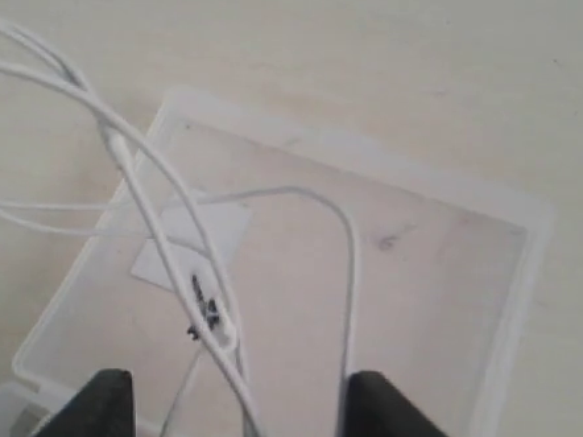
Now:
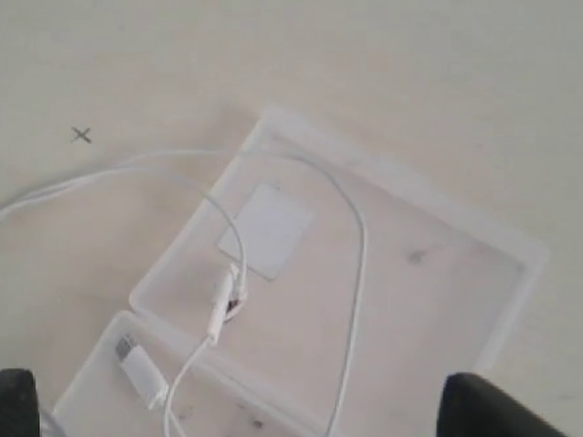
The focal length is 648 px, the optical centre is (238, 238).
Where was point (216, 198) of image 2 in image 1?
[121, 210]
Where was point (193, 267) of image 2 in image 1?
[100, 304]
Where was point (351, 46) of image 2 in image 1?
[265, 3]
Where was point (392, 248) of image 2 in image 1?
[354, 237]
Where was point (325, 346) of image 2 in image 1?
[287, 380]
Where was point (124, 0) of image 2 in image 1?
out of view
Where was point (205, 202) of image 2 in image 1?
[104, 219]
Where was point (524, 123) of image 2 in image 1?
[489, 59]
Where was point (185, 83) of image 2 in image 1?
[66, 77]
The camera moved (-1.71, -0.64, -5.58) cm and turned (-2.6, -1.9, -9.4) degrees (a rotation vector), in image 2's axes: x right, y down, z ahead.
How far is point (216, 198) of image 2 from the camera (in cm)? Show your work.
In image 1: (121, 210)
Lens distortion: small
With the camera's turn undone = (121, 210) rotated by (2.6, 1.9, 9.4) degrees = (151, 164)
Disparity in x = 151 - 216 = -65 px
Pixels from centre = 151 - 238 = -87 px
Depth = (focal length × move right - pixels from centre × move ahead) / disparity = (648 × (-1.71) - (-87) × (-5.58)) / (-65) = (-1108.08 - 485.46) / (-65) = -1593.54 / (-65) = 24.5 cm
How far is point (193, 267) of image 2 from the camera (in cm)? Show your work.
In image 1: (100, 304)
Lens distortion: small
With the camera's turn undone = (100, 304) rotated by (2.6, 1.9, 9.4) degrees = (116, 253)
Disparity in x = 116 - 193 = -77 px
Pixels from centre = 116 - 238 = -122 px
Depth = (focal length × move right - pixels from centre × move ahead) / disparity = (648 × (-1.71) - (-122) × (-5.58)) / (-77) = (-1108.08 - 680.76) / (-77) = -1788.84 / (-77) = 23.2 cm
